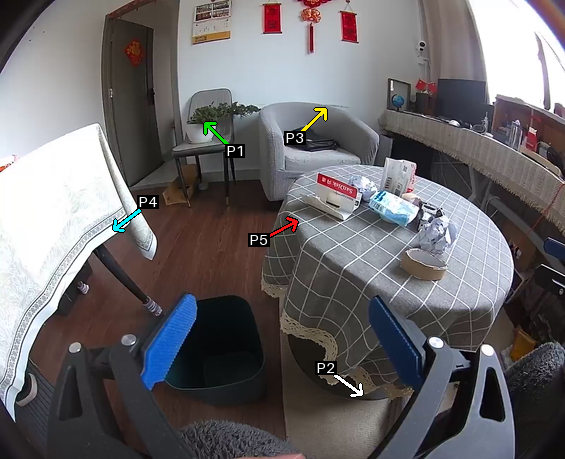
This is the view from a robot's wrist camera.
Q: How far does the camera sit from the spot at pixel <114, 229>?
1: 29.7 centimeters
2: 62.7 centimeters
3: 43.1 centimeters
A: 3: 43.1 centimeters
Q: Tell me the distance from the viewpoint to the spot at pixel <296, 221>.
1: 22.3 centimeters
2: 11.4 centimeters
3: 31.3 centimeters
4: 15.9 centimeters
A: 3: 31.3 centimeters
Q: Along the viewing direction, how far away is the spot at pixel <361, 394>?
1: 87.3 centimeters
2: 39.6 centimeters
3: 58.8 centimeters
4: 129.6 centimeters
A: 2: 39.6 centimeters
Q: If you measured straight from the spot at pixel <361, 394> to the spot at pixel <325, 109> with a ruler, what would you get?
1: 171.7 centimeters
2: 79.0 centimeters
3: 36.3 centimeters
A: 1: 171.7 centimeters
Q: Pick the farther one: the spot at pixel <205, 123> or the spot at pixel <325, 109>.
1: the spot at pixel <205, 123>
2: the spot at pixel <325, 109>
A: 2: the spot at pixel <325, 109>
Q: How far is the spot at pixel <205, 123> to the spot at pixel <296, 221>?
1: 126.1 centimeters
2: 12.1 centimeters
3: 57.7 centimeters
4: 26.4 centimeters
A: 1: 126.1 centimeters
